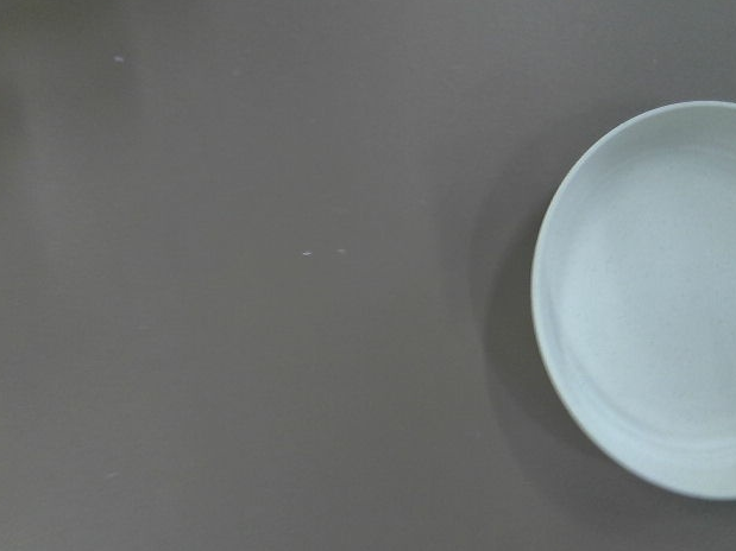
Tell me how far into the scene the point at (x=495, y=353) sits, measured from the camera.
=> I'd say 284mm.
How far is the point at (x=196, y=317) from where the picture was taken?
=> 271mm from the camera.
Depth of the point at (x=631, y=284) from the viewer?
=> I'd estimate 294mm.
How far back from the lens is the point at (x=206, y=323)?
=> 271mm.
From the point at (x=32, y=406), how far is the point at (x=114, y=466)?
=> That's roughly 48mm.
